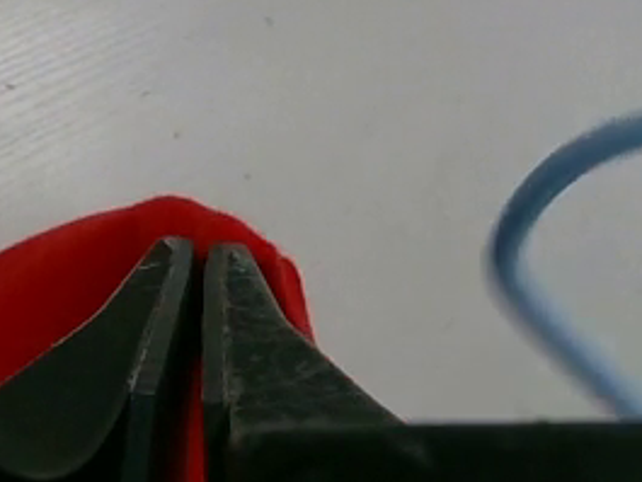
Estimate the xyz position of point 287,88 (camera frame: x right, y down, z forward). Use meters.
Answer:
(-0.013, -0.055, 0.339)

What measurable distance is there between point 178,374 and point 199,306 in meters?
0.027

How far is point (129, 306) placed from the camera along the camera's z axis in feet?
0.363

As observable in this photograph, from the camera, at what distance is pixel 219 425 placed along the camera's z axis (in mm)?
79

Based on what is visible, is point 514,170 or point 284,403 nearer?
point 284,403

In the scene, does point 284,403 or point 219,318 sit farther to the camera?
point 219,318

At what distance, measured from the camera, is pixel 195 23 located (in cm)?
32.5

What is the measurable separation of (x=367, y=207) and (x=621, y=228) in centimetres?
12.8

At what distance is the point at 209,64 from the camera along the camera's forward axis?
324 millimetres

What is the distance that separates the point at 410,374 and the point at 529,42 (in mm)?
159

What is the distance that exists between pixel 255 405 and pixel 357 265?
25.6cm

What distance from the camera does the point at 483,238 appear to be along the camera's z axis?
372mm

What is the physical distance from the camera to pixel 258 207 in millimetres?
323

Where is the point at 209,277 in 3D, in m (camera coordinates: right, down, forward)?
(-0.015, 0.005, 0.126)

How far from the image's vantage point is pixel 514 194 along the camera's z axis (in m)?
0.381

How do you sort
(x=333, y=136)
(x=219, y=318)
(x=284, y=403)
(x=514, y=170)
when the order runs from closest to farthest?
(x=284, y=403) → (x=219, y=318) → (x=333, y=136) → (x=514, y=170)

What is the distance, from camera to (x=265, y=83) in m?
0.334

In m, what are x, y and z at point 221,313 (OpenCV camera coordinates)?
(-0.012, 0.008, 0.110)

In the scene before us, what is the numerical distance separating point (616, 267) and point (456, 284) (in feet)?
0.280

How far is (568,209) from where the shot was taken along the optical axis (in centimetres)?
39.9

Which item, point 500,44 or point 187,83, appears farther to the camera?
point 500,44

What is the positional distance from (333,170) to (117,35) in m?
0.090

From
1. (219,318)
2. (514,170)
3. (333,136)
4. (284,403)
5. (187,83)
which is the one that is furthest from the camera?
(514,170)
